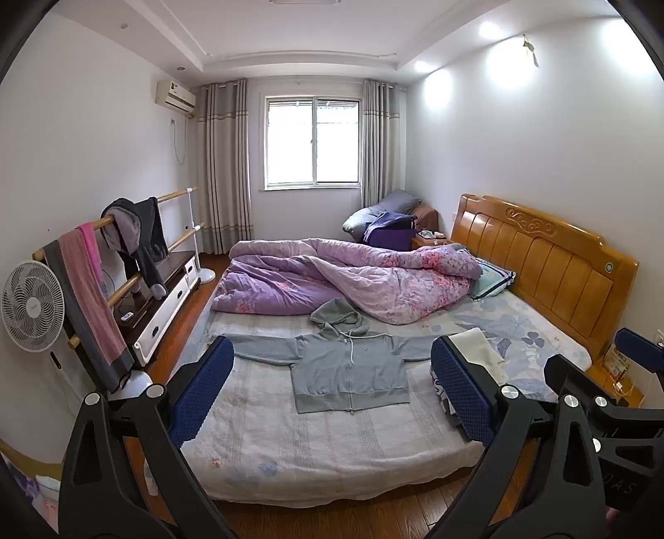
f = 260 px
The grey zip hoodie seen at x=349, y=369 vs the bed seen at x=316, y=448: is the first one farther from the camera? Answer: yes
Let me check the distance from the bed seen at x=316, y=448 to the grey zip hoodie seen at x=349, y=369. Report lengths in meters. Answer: about 0.39 metres
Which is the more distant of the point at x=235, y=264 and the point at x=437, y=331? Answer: the point at x=235, y=264
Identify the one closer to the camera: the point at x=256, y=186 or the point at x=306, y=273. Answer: the point at x=306, y=273
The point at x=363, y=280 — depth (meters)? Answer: about 1.42 metres
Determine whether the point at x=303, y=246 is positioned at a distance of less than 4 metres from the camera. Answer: yes
